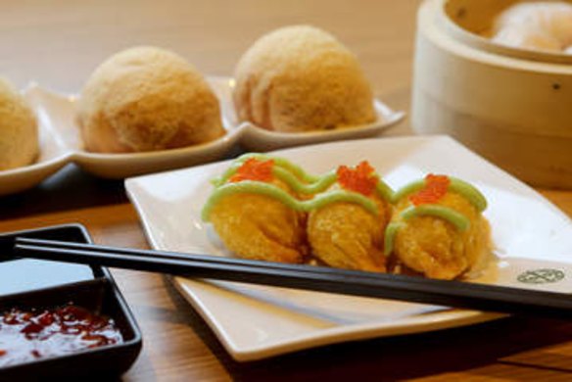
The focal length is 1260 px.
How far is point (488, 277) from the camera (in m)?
0.517
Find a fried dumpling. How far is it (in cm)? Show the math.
Position in the image: (352, 221)
Opposite edges: (341, 267), (366, 163)
Size in the image = sqrt((366 - 341)**2 + (267 - 163)**2) = 107 px
True size ~ 4.4 cm
Depth = focal length * true size / size in the image = 1260 * 4.4 / 107 = 51.8 cm
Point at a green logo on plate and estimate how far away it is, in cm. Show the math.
Position in the image: (541, 276)
Opposite edges: (516, 278), (563, 274)
Size in the image = sqrt((563 - 516)**2 + (278 - 274)**2) = 47 px
True size ~ 1.9 cm
Depth = focal length * true size / size in the image = 1260 * 1.9 / 47 = 50.9 cm
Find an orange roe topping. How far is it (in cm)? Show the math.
Position in the image: (357, 178)
Opposite edges: (337, 174), (377, 181)
Size in the image = sqrt((377 - 337)**2 + (181 - 174)**2) = 41 px
True size ~ 1.7 cm
Depth = focal length * true size / size in the image = 1260 * 1.7 / 41 = 52.2 cm
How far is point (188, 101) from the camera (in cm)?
62.6
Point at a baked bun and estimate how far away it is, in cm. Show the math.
Position in the image: (146, 104)
Opposite edges: (79, 104), (216, 104)
Size in the image = 216 - 79 = 137 px
True size ~ 6.8 cm
Depth = focal length * true size / size in the image = 1260 * 6.8 / 137 = 62.5 cm
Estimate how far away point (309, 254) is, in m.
0.537
